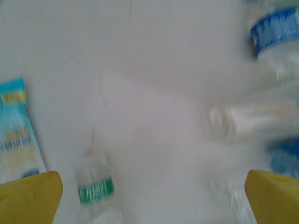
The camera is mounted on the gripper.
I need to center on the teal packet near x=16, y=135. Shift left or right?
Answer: left
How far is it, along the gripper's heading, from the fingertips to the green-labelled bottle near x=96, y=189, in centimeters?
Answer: about 7.3 centimeters
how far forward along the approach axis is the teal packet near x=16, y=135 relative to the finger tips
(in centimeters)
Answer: about 12.8 centimeters
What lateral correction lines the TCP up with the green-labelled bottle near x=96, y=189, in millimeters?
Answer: left: 61 millimeters
